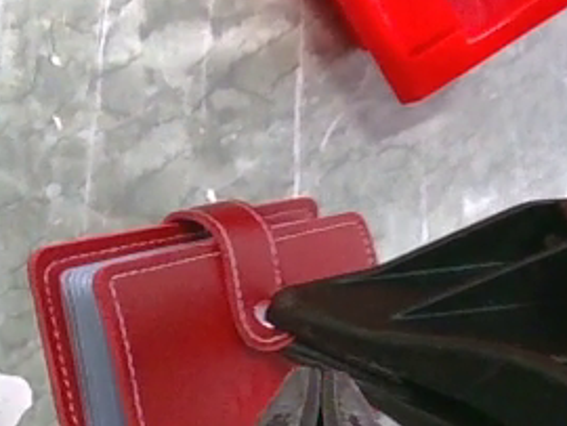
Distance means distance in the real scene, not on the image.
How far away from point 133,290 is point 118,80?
0.06m

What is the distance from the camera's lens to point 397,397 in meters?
0.19

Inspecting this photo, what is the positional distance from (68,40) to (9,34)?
1.6cm

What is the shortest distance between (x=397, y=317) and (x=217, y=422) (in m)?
0.05

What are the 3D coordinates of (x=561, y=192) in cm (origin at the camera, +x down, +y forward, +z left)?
(-1.1, 42.8, -14.7)

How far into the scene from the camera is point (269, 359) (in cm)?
21.9

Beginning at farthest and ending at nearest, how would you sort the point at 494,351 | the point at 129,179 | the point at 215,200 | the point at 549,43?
1. the point at 549,43
2. the point at 215,200
3. the point at 129,179
4. the point at 494,351

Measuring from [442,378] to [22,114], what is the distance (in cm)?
11.6

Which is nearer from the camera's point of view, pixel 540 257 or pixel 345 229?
pixel 540 257

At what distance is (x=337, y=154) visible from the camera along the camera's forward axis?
288 millimetres

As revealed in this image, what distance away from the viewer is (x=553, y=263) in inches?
7.34

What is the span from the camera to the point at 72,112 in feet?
0.69

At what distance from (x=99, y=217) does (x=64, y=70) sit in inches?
1.47

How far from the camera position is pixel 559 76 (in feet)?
1.43

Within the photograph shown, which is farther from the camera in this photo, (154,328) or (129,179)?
(129,179)

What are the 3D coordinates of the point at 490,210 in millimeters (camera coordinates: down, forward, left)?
(-1, 367, -93)

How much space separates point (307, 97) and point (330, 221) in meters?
0.05

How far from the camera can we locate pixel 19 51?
202mm

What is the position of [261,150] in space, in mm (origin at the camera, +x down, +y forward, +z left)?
(-19, 261, 7)

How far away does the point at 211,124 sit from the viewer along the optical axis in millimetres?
246

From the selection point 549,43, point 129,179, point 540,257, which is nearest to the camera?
point 540,257

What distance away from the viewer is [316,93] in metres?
0.28

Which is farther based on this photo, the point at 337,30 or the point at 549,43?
the point at 549,43
